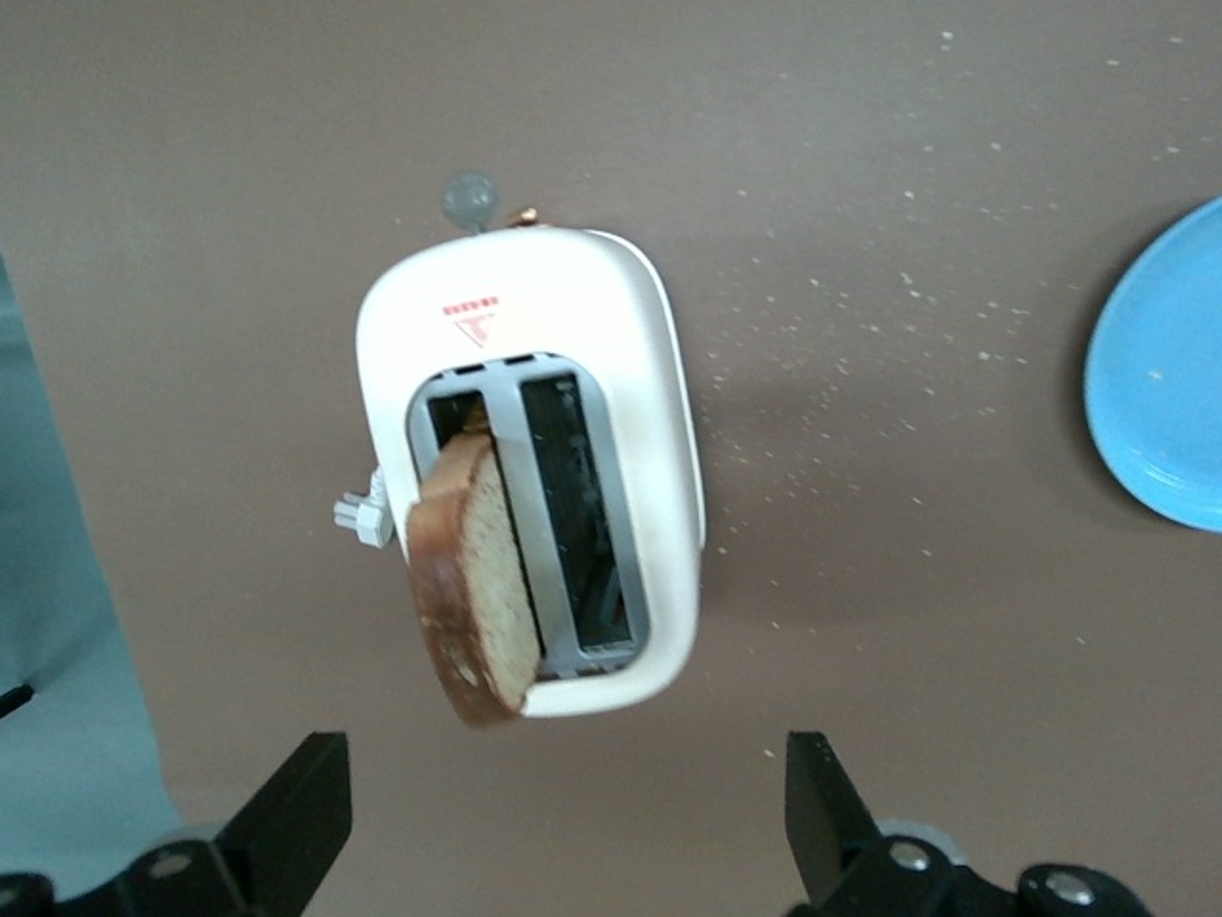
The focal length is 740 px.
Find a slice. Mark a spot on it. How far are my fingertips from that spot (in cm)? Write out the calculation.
Where the fingertips would meet: at (571, 746), depth ≈ 16.4 cm
Slice: at (468, 587), depth ≈ 25.8 cm
Ahead = object depth - fingertip depth = 25.8 - 16.4 = 9.4 cm
Right of the fingertips ≈ -4.1 cm
Down from the fingertips ≈ -2.0 cm
Straight-line distance = √(ahead² + right² + down²) = √(9.4² + (-4.1)² + (-2.0)²) = 10.4 cm
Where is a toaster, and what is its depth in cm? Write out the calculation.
Pixel: (541, 325)
Edge pixels: (492, 231), (588, 711)
Size in the image = √((588 - 492)² + (711 - 231)²) = 490 px
Actual size ≈ 21.6 cm
Depth = focal length × actual size / size in the image = 740 × 21.6 / 490 = 32.6 cm
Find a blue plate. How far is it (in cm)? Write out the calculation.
Pixel: (1156, 344)
Edge pixels: (1153, 243), (1153, 509)
Size in the image = 509 - 243 = 266 px
Actual size ≈ 15.2 cm
Depth = focal length × actual size / size in the image = 740 × 15.2 / 266 = 42.3 cm
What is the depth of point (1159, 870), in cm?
51.8
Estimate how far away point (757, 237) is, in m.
0.43
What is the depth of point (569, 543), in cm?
33.7
